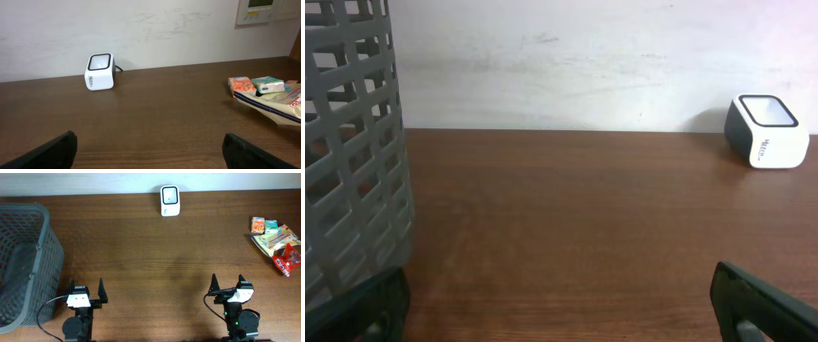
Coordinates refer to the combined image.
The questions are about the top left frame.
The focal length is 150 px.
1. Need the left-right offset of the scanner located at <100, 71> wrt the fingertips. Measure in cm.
Left by 15.9cm
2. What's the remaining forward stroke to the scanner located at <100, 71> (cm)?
38.9cm
